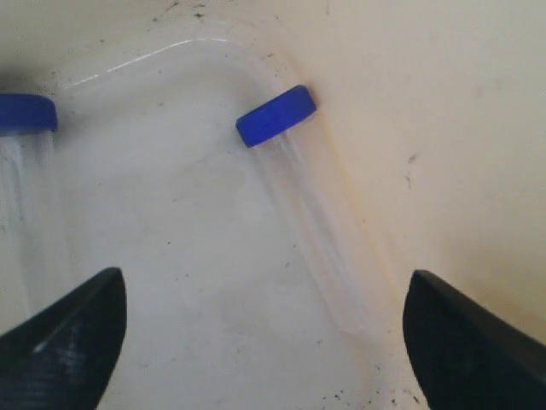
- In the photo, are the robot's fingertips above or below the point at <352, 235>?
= Below
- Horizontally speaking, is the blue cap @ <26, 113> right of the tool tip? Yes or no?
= No
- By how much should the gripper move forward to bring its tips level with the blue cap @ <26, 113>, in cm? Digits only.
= 5.8
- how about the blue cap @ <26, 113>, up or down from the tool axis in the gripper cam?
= up
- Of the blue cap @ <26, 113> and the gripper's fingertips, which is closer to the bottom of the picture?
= The gripper's fingertips
